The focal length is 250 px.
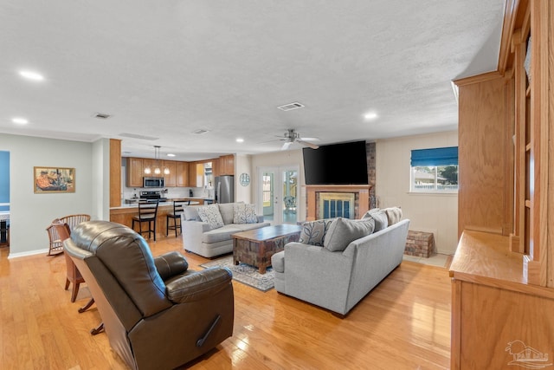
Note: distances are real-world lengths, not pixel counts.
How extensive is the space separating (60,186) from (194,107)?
4183mm

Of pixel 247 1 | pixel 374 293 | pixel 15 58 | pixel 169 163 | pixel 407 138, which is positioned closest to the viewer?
pixel 247 1

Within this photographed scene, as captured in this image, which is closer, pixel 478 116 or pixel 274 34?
pixel 274 34

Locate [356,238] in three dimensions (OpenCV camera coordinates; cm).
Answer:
(86, 59, 273)

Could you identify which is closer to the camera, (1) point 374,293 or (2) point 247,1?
(2) point 247,1

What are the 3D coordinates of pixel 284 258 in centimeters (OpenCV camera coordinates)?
(9, 89, 303)

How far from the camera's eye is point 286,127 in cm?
443

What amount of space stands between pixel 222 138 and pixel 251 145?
1.11m

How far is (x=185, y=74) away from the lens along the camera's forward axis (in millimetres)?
2275

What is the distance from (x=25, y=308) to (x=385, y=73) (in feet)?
14.8

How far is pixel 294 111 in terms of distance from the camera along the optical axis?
11.4 ft

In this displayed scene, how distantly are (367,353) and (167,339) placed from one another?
1.56 meters

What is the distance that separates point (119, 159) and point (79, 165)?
96 cm

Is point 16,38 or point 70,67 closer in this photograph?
point 16,38

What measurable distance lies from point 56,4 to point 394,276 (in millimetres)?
4441

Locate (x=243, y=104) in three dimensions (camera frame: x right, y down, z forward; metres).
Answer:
(-0.42, -1.01, 3.14)

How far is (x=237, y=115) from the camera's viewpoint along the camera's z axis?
365cm

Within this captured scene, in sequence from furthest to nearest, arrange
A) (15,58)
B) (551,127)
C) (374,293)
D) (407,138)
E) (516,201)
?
(407,138) → (374,293) → (15,58) → (516,201) → (551,127)

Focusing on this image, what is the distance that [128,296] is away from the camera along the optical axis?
154cm

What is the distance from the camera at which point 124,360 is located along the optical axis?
1.88 metres

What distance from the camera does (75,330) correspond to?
2379 mm

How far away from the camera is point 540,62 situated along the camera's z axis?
98cm

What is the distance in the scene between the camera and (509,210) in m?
2.15
